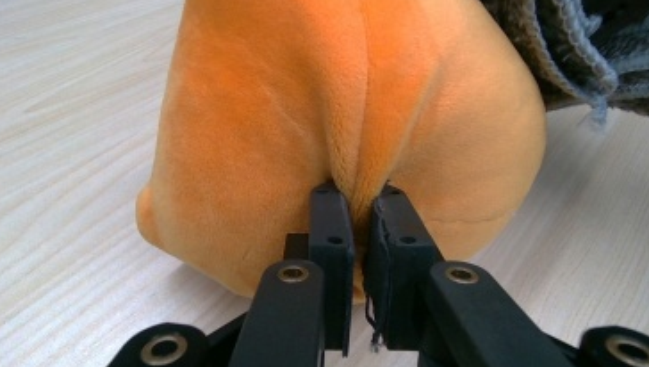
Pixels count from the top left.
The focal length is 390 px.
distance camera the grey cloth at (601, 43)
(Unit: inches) 5.7
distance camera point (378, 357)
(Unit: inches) 5.7
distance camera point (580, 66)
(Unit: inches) 5.5
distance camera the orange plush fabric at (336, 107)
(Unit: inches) 3.6
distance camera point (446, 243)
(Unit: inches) 4.7
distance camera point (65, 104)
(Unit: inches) 8.6
